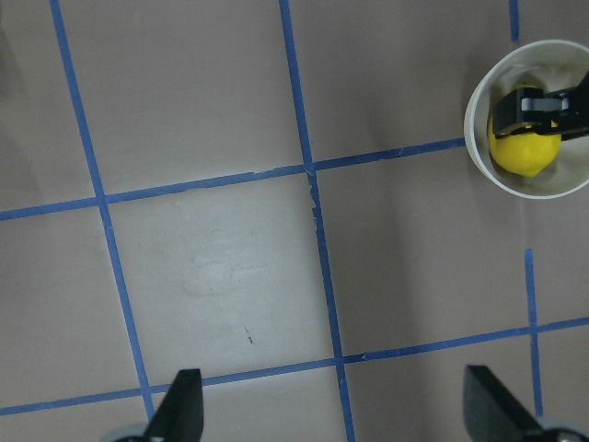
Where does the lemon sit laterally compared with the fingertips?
Right: 216 mm.
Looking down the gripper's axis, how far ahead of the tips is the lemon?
286 mm.
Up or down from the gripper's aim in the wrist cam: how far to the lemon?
Up: 94 mm.
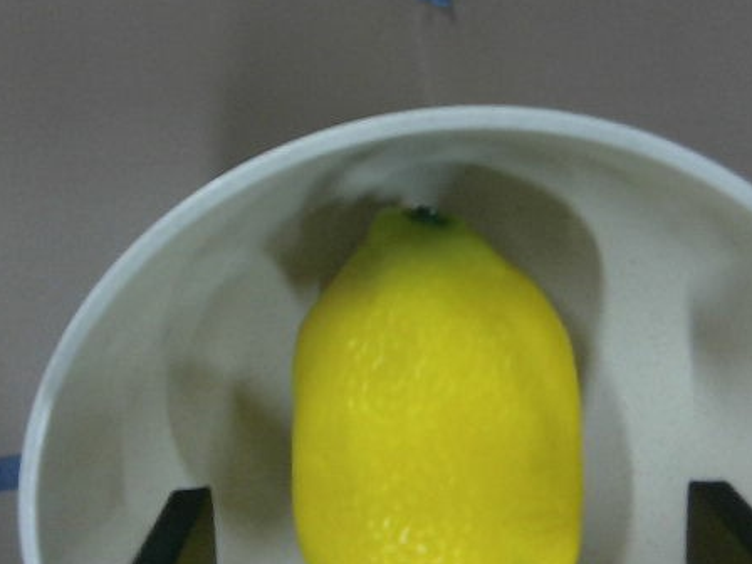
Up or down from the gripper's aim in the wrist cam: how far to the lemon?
Up: 20 mm.
